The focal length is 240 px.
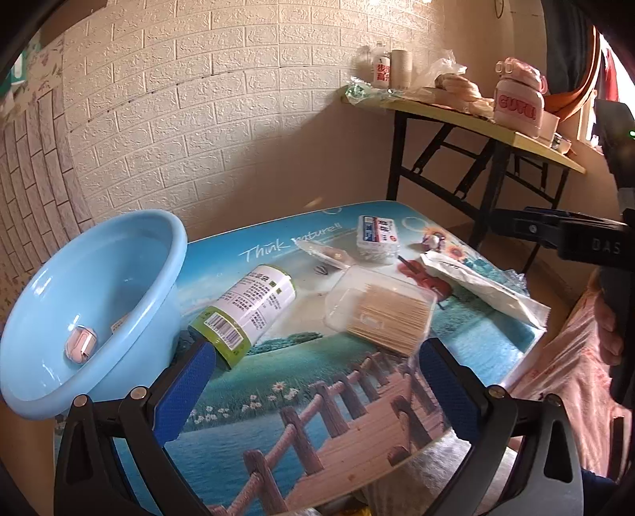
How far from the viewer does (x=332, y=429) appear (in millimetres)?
144

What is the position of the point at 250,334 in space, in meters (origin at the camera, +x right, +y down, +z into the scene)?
(-0.050, 0.049, 0.176)

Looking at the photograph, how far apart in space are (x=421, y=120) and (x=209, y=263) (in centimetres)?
85.7

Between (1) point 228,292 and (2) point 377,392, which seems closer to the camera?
(2) point 377,392

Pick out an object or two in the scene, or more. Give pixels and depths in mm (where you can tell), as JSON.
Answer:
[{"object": "long white sachet", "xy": [483, 289], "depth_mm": 222}, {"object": "printed tabletop", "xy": [277, 428], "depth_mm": 145}, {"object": "white pill box", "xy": [377, 237], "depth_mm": 286}, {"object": "green-labelled bottle", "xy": [246, 310], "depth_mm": 178}, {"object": "light blue basin", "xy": [91, 293]}]

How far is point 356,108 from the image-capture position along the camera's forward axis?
2.238ft

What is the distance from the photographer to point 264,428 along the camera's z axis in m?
0.144

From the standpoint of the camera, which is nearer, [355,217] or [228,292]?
[228,292]

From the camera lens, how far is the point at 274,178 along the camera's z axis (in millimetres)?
744

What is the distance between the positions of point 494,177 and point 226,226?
0.797m

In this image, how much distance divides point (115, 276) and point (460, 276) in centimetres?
41.7

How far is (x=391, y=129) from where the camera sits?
0.774 metres

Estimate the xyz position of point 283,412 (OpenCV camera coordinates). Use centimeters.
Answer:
(-2.4, 10.4, 15.4)

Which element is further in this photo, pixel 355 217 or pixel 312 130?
pixel 312 130

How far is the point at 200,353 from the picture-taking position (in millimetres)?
92

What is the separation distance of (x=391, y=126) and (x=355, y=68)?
26.4 centimetres

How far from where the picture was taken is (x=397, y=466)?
0.117 meters

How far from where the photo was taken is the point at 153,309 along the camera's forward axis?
11.3cm
